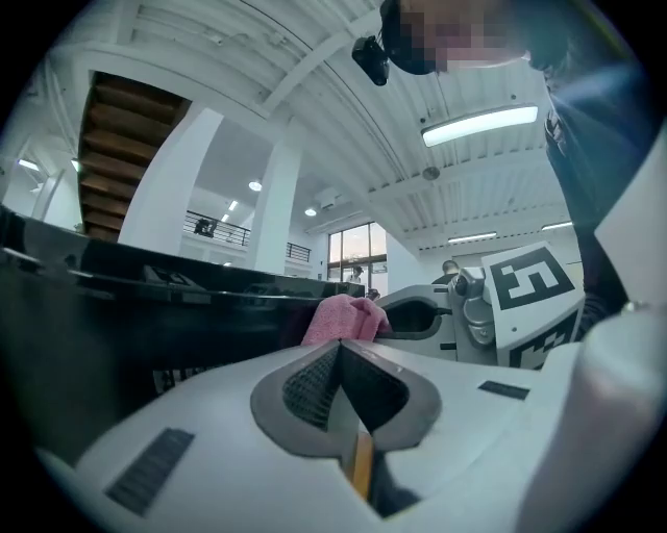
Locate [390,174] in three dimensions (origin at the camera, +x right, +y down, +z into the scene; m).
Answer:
(0.784, -1.319, 2.108)

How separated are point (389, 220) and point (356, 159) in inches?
61.56

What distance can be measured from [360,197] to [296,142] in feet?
4.239

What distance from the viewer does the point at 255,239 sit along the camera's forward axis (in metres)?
1.018

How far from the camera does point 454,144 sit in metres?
1.365

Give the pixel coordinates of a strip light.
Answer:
(479,123)

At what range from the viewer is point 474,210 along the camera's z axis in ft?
8.431

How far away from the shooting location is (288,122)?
4.126 feet

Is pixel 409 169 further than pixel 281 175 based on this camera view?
Yes

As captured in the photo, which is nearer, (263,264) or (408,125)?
(263,264)

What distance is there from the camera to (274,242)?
3.524 ft

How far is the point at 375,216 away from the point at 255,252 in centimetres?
239.9

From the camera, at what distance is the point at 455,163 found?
1654mm

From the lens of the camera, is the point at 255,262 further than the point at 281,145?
No

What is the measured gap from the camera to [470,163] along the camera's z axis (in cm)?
155.0

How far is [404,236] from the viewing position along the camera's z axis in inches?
156.44

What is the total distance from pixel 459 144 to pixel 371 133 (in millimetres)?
1094

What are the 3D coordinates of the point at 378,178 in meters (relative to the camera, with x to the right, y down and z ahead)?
(0.633, -1.298, 2.220)
